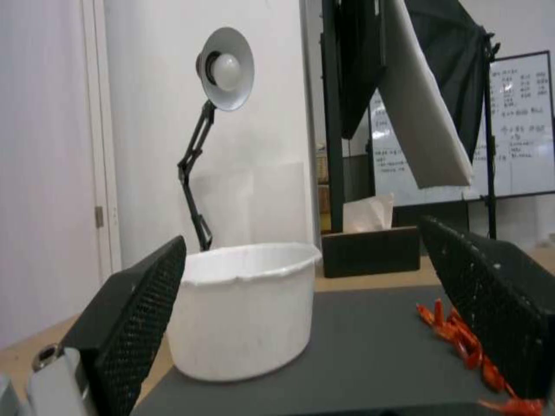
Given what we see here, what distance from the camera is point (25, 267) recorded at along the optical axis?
2.128 feet

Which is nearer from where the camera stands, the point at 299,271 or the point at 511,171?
the point at 299,271

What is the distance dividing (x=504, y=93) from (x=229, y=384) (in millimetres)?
2671

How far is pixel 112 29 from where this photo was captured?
0.934 metres

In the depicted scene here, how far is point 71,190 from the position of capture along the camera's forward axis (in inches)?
30.63

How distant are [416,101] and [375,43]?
28.5cm

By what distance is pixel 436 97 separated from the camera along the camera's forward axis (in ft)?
2.836

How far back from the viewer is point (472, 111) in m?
0.933

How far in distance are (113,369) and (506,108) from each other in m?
2.806

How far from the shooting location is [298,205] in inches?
32.12

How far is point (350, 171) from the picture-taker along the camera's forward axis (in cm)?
261.0

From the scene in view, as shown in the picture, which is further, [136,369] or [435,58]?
[435,58]

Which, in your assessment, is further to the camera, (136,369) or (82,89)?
(82,89)

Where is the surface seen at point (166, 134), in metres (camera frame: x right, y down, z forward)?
(-0.367, -0.181, 0.908)

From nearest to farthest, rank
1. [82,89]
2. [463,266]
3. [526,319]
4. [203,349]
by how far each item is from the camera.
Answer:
1. [526,319]
2. [463,266]
3. [203,349]
4. [82,89]

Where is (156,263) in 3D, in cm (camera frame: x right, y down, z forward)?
(-3.9, 1.3, 9.0)

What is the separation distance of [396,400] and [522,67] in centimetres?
269.1

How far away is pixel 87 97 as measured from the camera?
85.5 centimetres

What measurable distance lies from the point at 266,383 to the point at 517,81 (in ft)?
8.862

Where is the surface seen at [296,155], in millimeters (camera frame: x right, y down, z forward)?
(50, -120, 833)

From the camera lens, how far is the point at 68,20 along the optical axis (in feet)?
2.658

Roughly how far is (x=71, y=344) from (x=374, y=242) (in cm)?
68.7

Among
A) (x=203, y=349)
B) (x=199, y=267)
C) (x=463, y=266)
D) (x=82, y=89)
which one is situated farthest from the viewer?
(x=82, y=89)
